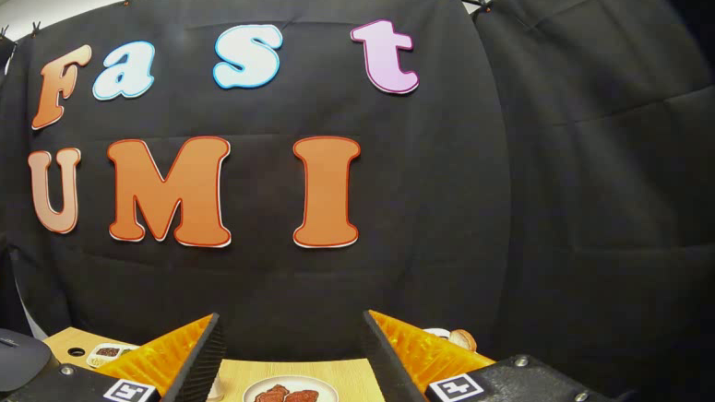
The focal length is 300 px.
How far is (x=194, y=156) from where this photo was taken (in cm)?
66.6

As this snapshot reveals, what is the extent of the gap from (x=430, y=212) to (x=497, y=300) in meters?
0.447

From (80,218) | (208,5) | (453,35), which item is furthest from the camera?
(453,35)

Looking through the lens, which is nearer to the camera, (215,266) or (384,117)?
(215,266)

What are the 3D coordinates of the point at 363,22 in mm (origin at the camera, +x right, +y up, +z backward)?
(57, 650, -808)

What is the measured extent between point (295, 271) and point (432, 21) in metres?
1.042

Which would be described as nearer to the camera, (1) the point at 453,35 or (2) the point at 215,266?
(2) the point at 215,266

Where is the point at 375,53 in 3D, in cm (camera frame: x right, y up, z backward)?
(7.6, 50.0, -79.9)

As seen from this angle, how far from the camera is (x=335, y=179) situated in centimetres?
76.2

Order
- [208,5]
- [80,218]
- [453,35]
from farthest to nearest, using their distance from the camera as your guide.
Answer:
1. [453,35]
2. [208,5]
3. [80,218]

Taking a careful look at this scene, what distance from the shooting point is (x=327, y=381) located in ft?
1.955

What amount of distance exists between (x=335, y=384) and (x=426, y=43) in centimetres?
115.3

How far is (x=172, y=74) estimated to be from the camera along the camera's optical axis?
63.8 cm

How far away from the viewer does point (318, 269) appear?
0.753 metres

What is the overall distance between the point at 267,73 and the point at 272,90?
63 mm

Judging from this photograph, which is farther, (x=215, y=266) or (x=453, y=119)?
(x=453, y=119)

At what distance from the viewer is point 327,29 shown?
0.769 m

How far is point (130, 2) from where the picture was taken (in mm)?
567

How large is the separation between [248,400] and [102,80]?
1053mm

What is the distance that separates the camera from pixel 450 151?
2.768 ft

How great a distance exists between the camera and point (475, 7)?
3.205ft

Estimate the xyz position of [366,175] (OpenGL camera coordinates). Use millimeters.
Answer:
(26, 75, -782)

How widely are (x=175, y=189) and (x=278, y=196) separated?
0.892 feet
